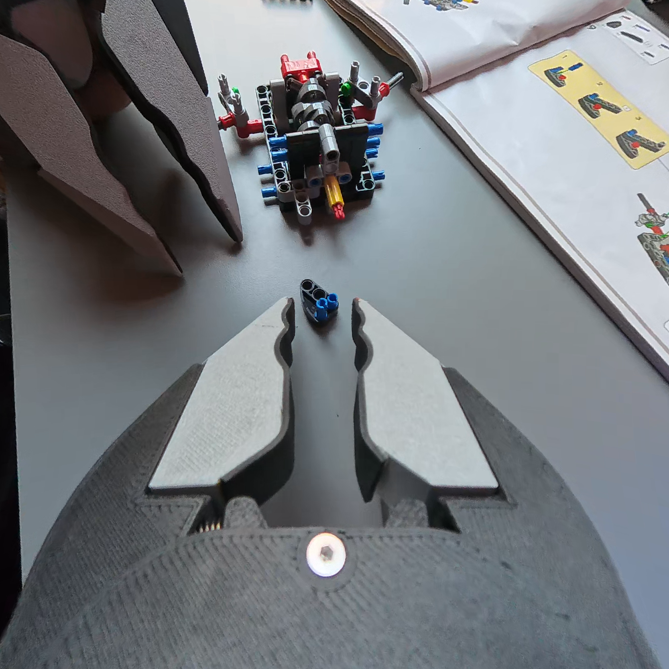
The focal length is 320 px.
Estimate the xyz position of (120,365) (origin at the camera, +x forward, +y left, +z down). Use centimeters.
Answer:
(15.3, 10.4, 1.5)

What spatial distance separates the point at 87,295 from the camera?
0.162m

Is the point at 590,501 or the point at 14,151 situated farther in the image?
the point at 590,501

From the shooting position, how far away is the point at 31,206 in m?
0.176

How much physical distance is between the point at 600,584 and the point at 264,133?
225mm

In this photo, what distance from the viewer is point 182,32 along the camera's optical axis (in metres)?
0.131

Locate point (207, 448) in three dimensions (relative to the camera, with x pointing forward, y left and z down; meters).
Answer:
(0.070, 0.028, 0.025)

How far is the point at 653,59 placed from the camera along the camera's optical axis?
23.2cm

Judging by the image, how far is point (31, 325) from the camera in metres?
0.156

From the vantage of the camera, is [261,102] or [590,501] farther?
[261,102]

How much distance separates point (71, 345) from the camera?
15.4 centimetres

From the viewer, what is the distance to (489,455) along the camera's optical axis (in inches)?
2.79

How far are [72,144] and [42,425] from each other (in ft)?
0.397

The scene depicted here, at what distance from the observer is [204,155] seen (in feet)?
0.480

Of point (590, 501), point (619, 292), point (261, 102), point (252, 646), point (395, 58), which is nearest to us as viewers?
point (252, 646)

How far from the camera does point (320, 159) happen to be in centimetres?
16.6

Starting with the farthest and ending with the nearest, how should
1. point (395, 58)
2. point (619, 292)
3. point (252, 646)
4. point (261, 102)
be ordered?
point (395, 58), point (261, 102), point (619, 292), point (252, 646)

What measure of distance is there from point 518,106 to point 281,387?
245mm

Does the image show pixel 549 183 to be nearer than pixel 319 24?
Yes

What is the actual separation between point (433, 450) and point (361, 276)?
0.388 feet

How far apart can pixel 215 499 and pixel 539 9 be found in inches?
13.58

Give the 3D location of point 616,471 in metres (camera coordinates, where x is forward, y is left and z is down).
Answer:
(0.151, -0.128, 0.062)

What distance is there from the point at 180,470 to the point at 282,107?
0.205 metres
